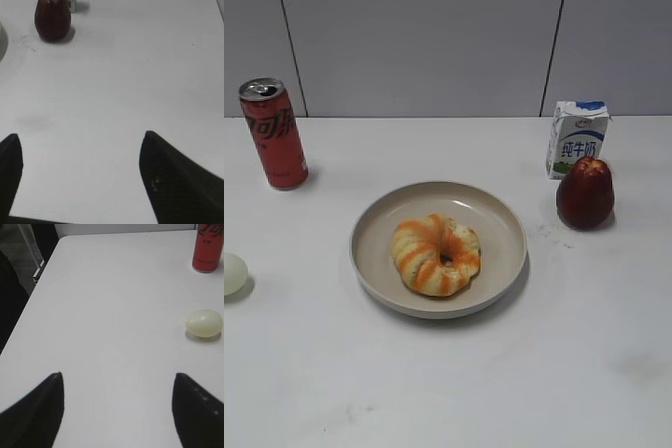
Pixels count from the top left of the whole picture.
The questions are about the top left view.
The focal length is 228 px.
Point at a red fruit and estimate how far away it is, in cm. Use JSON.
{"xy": [53, 19], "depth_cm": 44.6}
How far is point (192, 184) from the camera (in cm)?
7.3
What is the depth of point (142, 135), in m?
0.381
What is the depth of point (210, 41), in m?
0.516
